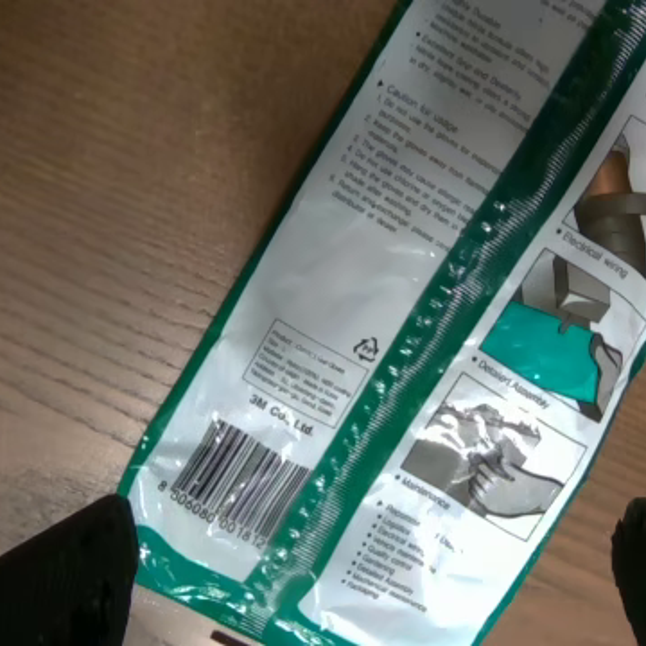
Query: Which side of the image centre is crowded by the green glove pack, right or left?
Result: right
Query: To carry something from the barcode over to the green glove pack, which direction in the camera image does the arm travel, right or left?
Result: right
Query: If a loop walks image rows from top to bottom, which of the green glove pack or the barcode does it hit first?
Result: the green glove pack
